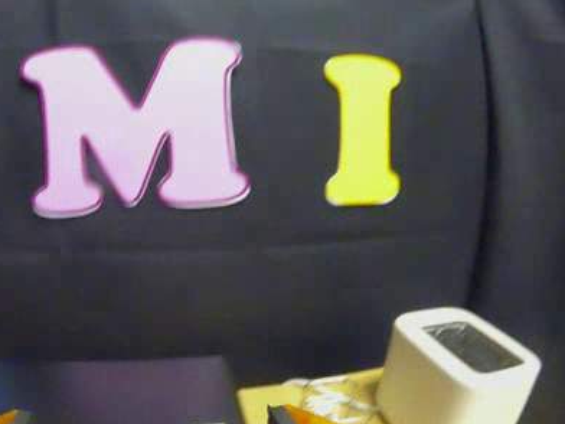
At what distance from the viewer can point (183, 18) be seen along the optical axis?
2.503ft

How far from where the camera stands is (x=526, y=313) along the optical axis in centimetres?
102.7

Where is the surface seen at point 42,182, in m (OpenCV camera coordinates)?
(-0.392, -0.059, 0.706)

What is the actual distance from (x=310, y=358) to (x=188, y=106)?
0.606m

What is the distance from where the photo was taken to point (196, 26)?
774mm

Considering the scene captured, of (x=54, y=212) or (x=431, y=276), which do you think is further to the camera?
(x=431, y=276)

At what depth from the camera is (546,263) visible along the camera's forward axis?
3.325 feet

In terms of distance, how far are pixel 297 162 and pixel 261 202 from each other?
0.109 m

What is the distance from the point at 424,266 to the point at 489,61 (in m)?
0.566

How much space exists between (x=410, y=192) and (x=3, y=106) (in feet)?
2.618

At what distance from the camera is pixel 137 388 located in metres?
0.394

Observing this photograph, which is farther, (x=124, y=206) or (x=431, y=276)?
(x=431, y=276)

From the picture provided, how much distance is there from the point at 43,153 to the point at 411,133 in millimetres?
715

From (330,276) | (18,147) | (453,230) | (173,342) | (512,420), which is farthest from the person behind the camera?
(453,230)

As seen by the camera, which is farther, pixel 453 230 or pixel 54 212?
pixel 453 230

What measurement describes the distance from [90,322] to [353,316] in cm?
52.0

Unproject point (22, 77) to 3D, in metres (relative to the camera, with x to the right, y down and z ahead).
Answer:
(-0.417, -0.268, 0.671)

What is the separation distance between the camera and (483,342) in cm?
54.2

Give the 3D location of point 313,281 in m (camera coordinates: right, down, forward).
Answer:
(0.063, 0.151, 0.902)

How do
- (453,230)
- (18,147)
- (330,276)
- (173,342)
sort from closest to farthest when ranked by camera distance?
(18,147), (173,342), (330,276), (453,230)

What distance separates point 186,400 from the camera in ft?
1.252

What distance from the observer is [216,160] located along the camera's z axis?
810 millimetres

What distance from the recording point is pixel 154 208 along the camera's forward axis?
2.555ft
